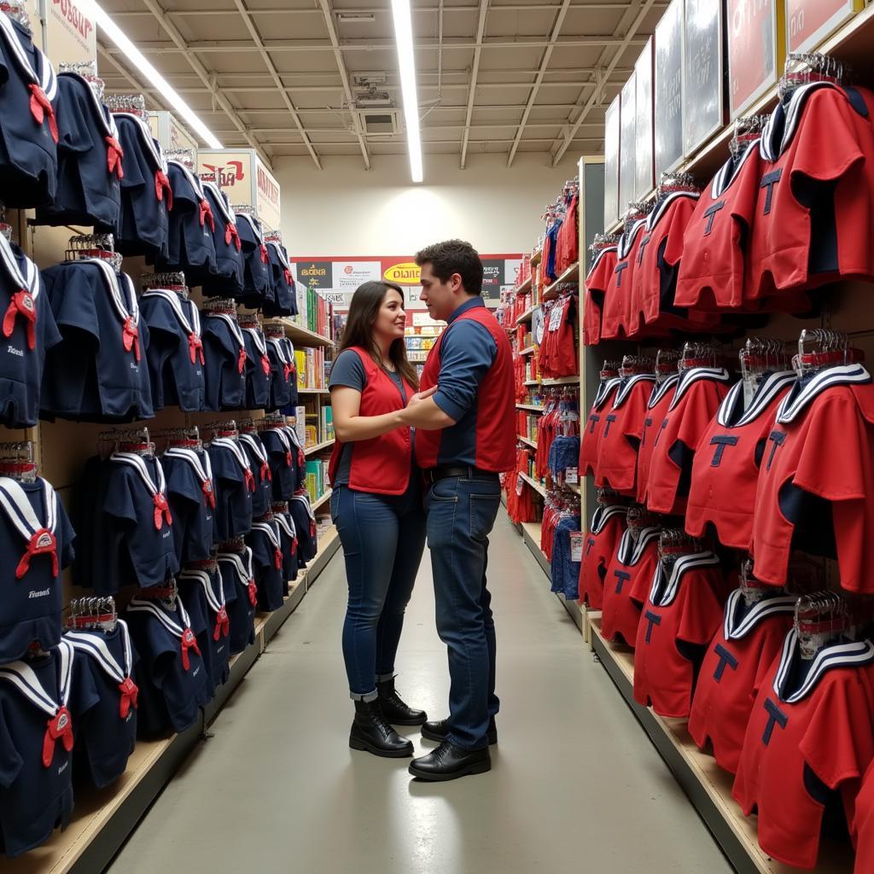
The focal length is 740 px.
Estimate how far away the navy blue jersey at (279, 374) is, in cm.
385.5
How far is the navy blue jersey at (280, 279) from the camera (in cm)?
385.9
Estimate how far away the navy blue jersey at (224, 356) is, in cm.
301.2
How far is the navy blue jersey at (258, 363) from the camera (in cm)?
343.9
